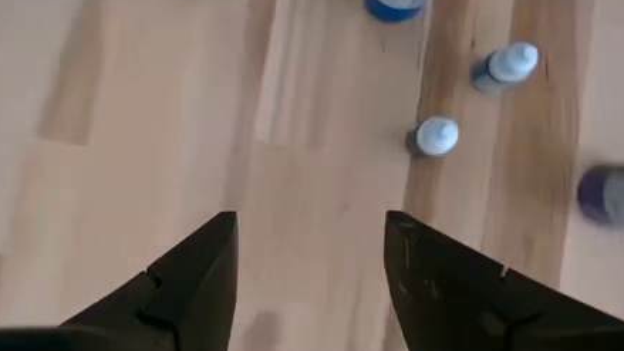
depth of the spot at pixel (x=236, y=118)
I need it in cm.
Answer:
The spot at pixel (x=236, y=118) sits about 25.4 cm away.
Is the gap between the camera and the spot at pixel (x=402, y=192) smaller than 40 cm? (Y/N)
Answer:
Y
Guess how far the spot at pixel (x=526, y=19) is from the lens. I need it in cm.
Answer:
Around 26.0 cm.
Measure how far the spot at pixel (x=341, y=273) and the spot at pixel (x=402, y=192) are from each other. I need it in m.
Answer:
approx 0.055 m
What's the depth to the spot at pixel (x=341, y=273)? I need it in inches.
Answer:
It's roughly 10.1 in from the lens.
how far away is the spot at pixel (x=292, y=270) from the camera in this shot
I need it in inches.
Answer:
Its depth is about 10.1 in.
